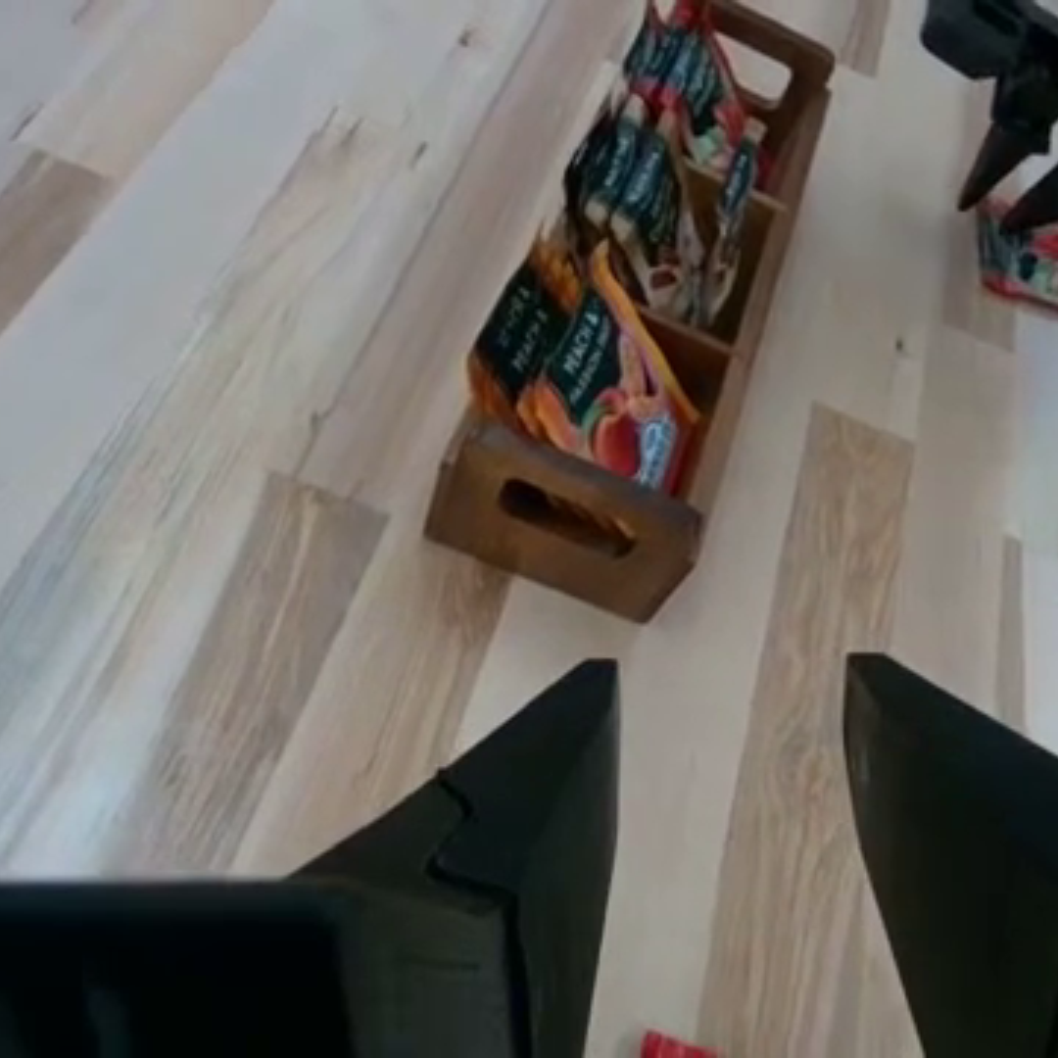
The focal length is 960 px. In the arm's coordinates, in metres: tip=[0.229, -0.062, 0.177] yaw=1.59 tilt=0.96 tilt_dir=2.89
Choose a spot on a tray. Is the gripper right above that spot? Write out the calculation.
Tray: pixel (709, 371)
Where the gripper would land: (450, 945)
Gap right in the image ≈ 0.056 m
Gap up in the image ≈ 0.173 m
Image right, in the arm's axes = (cos(yaw), sin(yaw)) = (cos(1.59), sin(1.59)) = (-0.019, 1.000)
Image up, in the arm's axes = (-sin(yaw), cos(yaw)) = (-1.000, -0.019)
Move = gap right × image right + gap up × image up = 0.056 × (-0.019, 1.000) + 0.173 × (-1.000, -0.019) = (-0.174, 0.053) m
Goal = tip + move = (0.229, -0.062) + (-0.174, 0.053) = (0.055, -0.009) m
Distance to move = √((-0.174)² + 0.053²) = 0.182 m
Lined up (within 0.02 m)? 0.182 ≥ 0.02, so no
